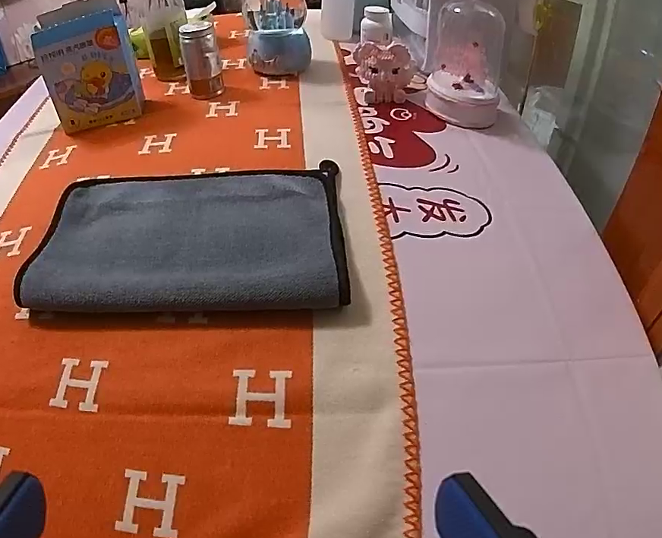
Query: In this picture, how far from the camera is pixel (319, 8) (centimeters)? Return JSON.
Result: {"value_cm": 179.9}
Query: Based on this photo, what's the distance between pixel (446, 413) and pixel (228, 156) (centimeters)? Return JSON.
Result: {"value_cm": 38.4}
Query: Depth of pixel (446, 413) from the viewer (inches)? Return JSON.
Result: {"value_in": 12.9}
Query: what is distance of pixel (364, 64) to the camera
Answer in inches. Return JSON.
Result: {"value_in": 24.5}
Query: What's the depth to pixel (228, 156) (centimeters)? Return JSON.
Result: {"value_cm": 54.2}
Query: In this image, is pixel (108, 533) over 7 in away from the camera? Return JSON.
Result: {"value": true}
